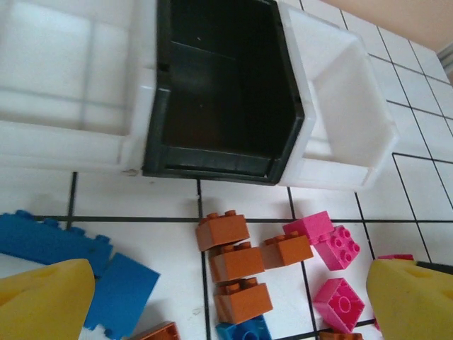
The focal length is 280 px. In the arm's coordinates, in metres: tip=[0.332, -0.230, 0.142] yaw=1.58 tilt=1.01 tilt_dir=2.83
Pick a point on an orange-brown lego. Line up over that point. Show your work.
Orange-brown lego: pixel (227, 229)
Going straight down, the gripper lands at: (156, 291)
Offset right in the image ~ 0.049 m
Offset up in the image ~ 0.046 m
Image right, in the arm's axes = (cos(yaw), sin(yaw)) = (cos(1.58), sin(1.58)) = (-0.009, 1.000)
Image up, in the arm's axes = (-sin(yaw), cos(yaw)) = (-1.000, -0.009)
Move = offset right * image right + offset up * image up = 0.049 * (-0.009, 1.000) + 0.046 * (-1.000, -0.009) = (-0.046, 0.049) m
Target = tip + move = (0.332, -0.230) + (-0.046, 0.049) = (0.286, -0.181) m
Length of the move = sqrt((-0.046)**2 + 0.049**2) = 0.067 m
Lined up before the move (within 0.02 m)? 0.067 >= 0.02, so no
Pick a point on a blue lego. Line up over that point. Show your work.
Blue lego: pixel (124, 287)
Going straight down, the gripper lands at: (156, 291)
Offset right in the image ~ -0.019 m
Offset up in the image ~ 0.002 m
Image right, in the arm's axes = (cos(yaw), sin(yaw)) = (cos(1.58), sin(1.58)) = (-0.009, 1.000)
Image up, in the arm's axes = (-sin(yaw), cos(yaw)) = (-1.000, -0.009)
Move = offset right * image right + offset up * image up = -0.019 * (-0.009, 1.000) + 0.002 * (-1.000, -0.009) = (-0.002, -0.019) m
Target = tip + move = (0.332, -0.230) + (-0.002, -0.019) = (0.330, -0.249) m
Length of the move = sqrt((-0.002)**2 + (-0.019)**2) = 0.019 m
Lined up before the move (within 0.02 m)? 0.019 < 0.02, so yes
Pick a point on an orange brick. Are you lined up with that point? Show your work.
Orange brick: pixel (243, 300)
Going straight down, the gripper lands at: (156, 291)
Offset right in the image ~ 0.062 m
Offset up in the image ~ -0.004 m
Image right, in the arm's axes = (cos(yaw), sin(yaw)) = (cos(1.58), sin(1.58)) = (-0.009, 1.000)
Image up, in the arm's axes = (-sin(yaw), cos(yaw)) = (-1.000, -0.009)
Move = offset right * image right + offset up * image up = 0.062 * (-0.009, 1.000) + (-0.004) * (-1.000, -0.009) = (0.003, 0.062) m
Target = tip + move = (0.332, -0.230) + (0.003, 0.062) = (0.335, -0.168) m
Length of the move = sqrt(0.003**2 + 0.062**2) = 0.062 m
Lined up (within 0.02 m)? 0.062 >= 0.02, so no
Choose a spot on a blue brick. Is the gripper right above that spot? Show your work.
Blue brick: pixel (252, 329)
Going straight down, the gripper lands at: (156, 291)
Offset right in the image ~ 0.075 m
Offset up in the image ~ -0.023 m
Image right, in the arm's axes = (cos(yaw), sin(yaw)) = (cos(1.58), sin(1.58)) = (-0.009, 1.000)
Image up, in the arm's axes = (-sin(yaw), cos(yaw)) = (-1.000, -0.009)
Move = offset right * image right + offset up * image up = 0.075 * (-0.009, 1.000) + (-0.023) * (-1.000, -0.009) = (0.022, 0.075) m
Target = tip + move = (0.332, -0.230) + (0.022, 0.075) = (0.354, -0.155) m
Length of the move = sqrt(0.022**2 + 0.075**2) = 0.078 m
Lined up (within 0.02 m)? 0.078 >= 0.02, so no
